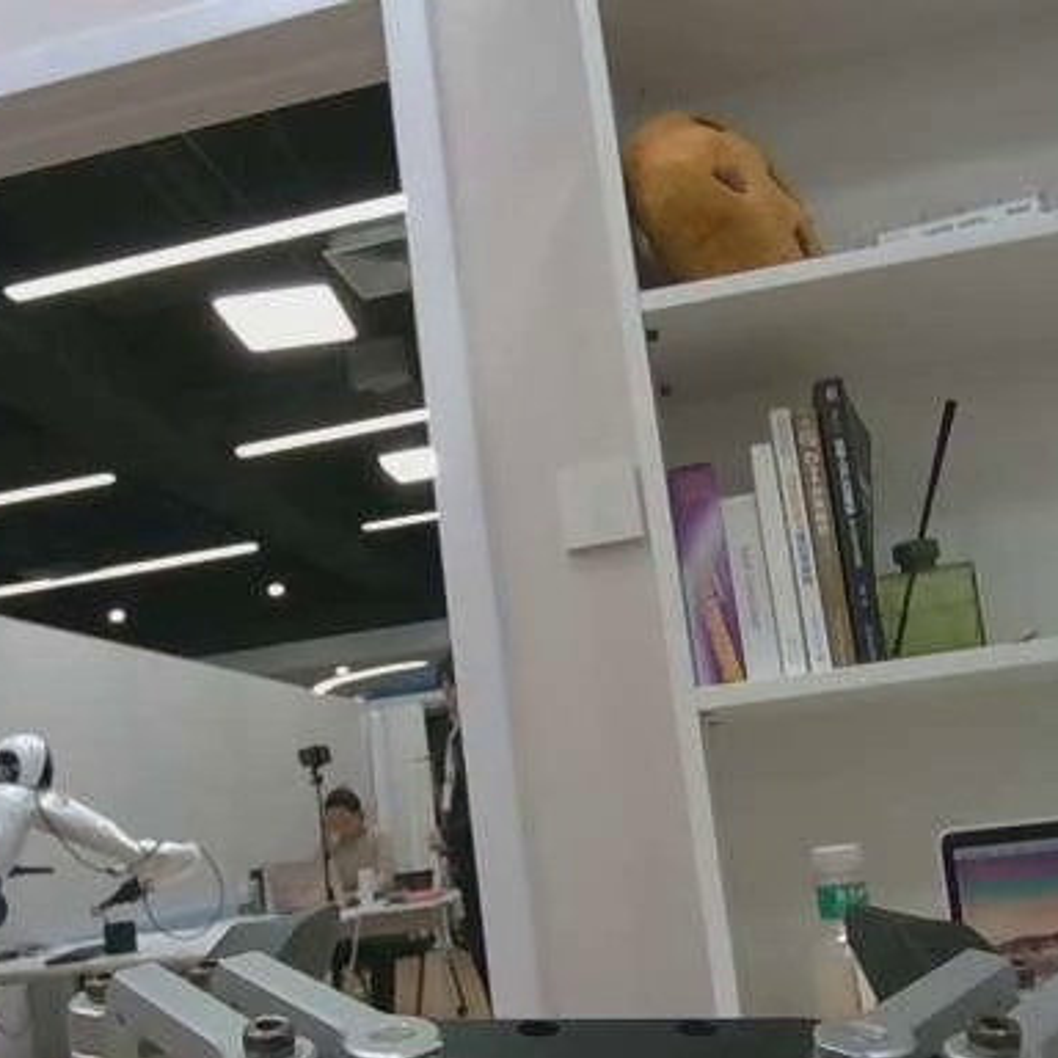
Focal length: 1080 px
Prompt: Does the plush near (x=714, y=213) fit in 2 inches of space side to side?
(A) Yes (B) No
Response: B

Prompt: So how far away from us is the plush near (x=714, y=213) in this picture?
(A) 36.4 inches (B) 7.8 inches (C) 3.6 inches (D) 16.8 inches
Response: A

